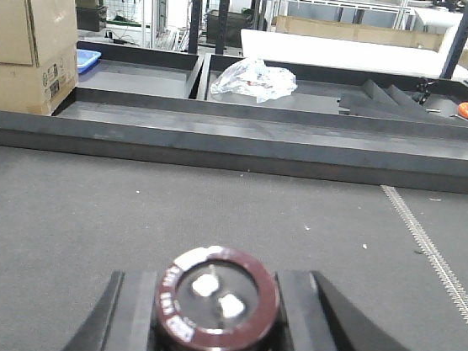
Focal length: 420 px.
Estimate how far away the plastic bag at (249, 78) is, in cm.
149.3
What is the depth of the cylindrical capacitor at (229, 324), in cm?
9.3
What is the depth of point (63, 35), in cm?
91.1
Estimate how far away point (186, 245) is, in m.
0.642
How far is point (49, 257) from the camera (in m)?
0.590
